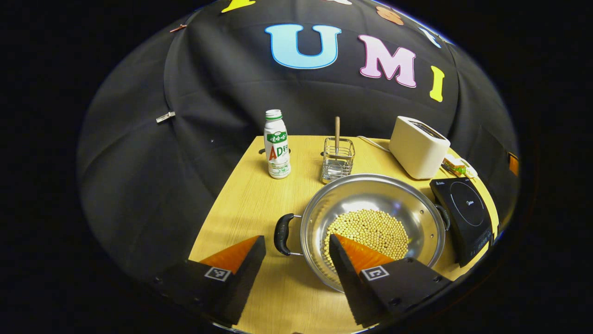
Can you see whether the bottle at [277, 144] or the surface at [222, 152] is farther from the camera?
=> When the bottle at [277, 144] and the surface at [222, 152] are compared by camera distance, the farther is the surface at [222, 152].
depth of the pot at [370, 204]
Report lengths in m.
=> The distance between the lens and the pot at [370, 204] is 0.291 m.
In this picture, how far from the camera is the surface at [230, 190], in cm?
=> The surface at [230, 190] sits 35.5 cm from the camera.
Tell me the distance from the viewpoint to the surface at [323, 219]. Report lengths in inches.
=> The estimated depth of the surface at [323, 219] from the camera is 10.3 in.
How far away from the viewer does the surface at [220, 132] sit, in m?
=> The range from the camera to the surface at [220, 132] is 0.622 m.
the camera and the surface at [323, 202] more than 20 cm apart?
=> yep
